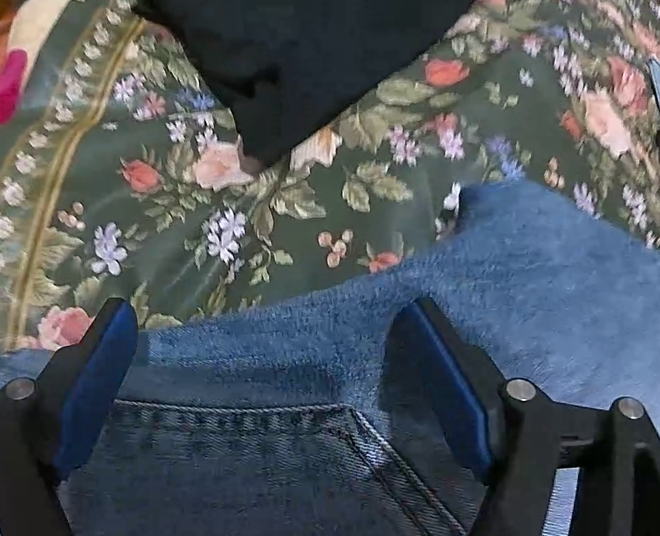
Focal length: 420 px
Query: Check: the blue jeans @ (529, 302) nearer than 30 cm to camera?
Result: Yes.
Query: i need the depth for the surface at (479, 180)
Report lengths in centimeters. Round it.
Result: Roughly 17 cm from the viewpoint.
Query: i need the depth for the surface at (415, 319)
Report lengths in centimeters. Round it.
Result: Somewhere near 11 cm.
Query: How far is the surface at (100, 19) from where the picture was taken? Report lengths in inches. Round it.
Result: Somewhere near 9 in.
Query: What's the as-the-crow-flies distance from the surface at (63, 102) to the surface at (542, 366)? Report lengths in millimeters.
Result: Approximately 278 mm.
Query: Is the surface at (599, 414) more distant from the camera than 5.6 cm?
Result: Yes.
